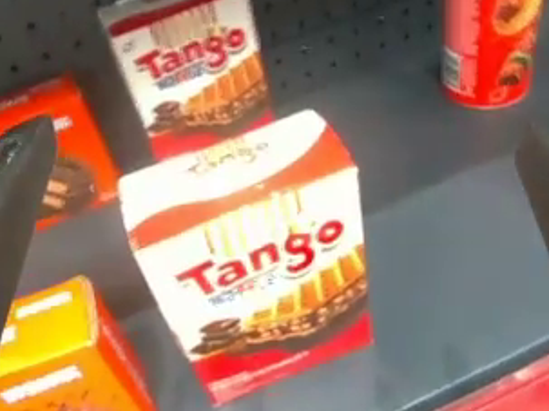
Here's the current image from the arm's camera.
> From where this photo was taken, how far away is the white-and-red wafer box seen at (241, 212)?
The camera is 243 mm from the white-and-red wafer box seen at (241, 212).
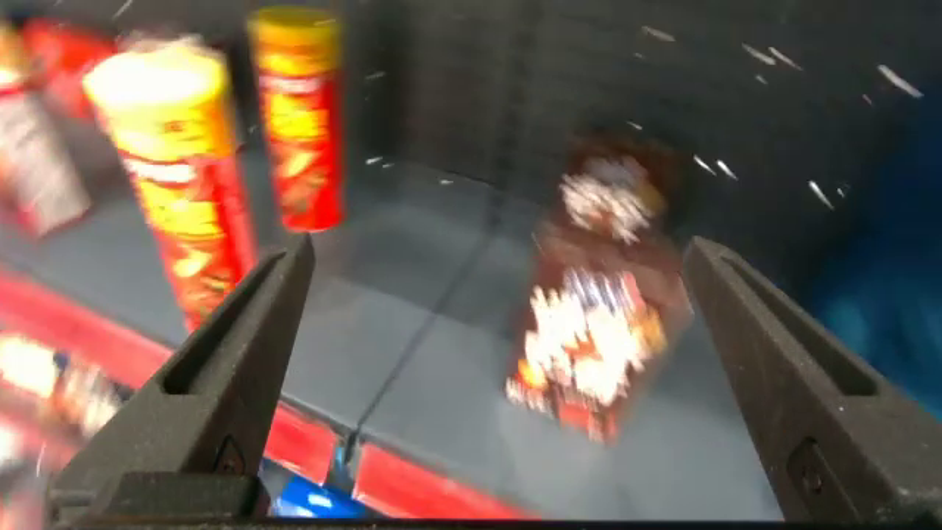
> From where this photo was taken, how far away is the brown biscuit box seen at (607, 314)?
The camera is 295 mm from the brown biscuit box seen at (607, 314).
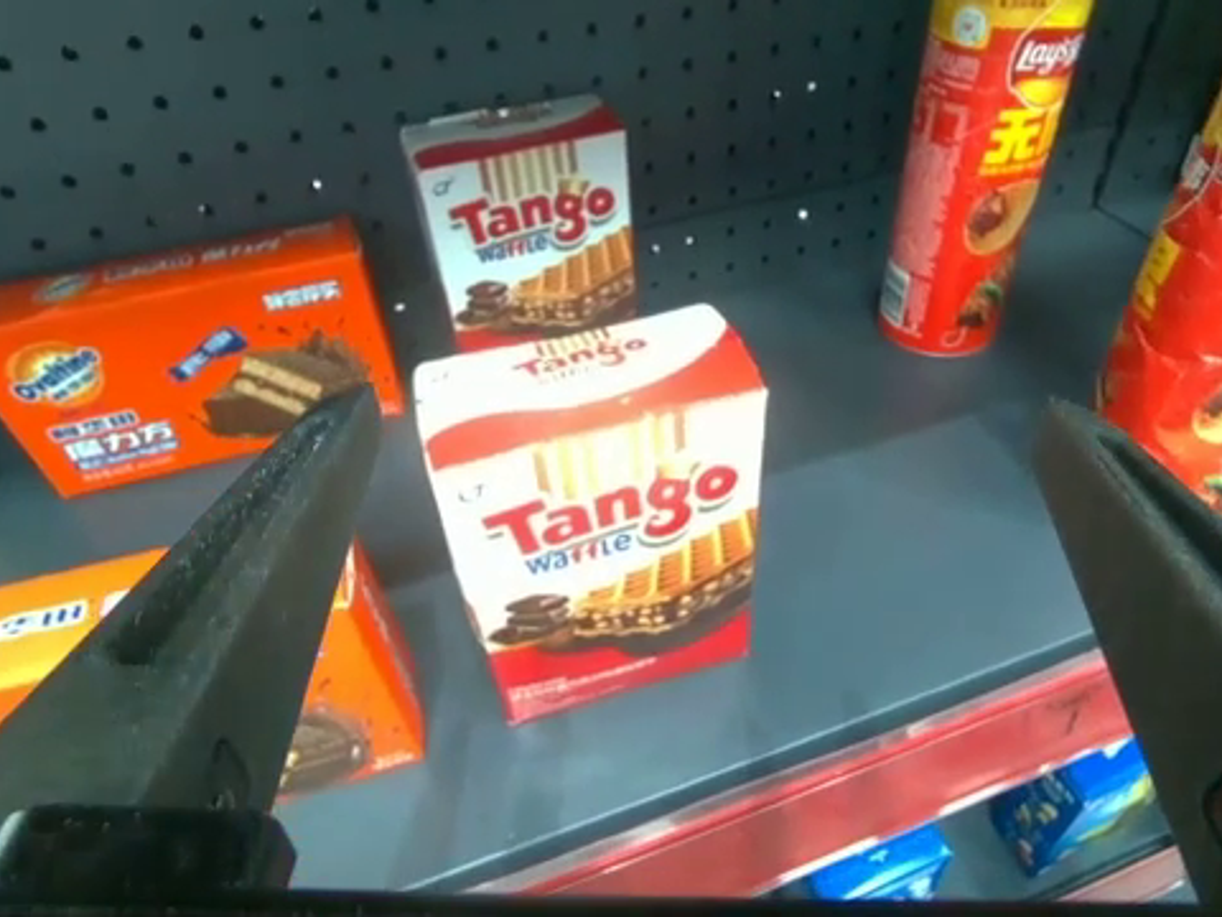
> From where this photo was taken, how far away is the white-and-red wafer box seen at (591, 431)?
The camera is 230 mm from the white-and-red wafer box seen at (591, 431).
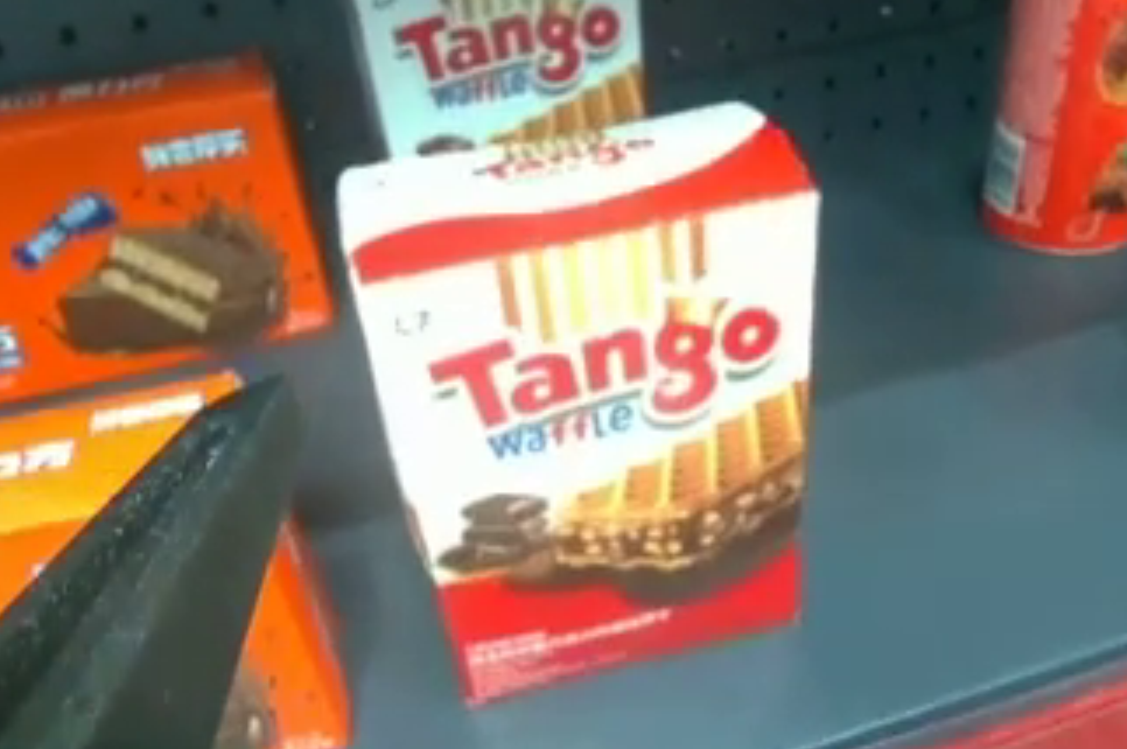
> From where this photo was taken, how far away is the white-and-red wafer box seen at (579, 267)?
The camera is 235 mm from the white-and-red wafer box seen at (579, 267).
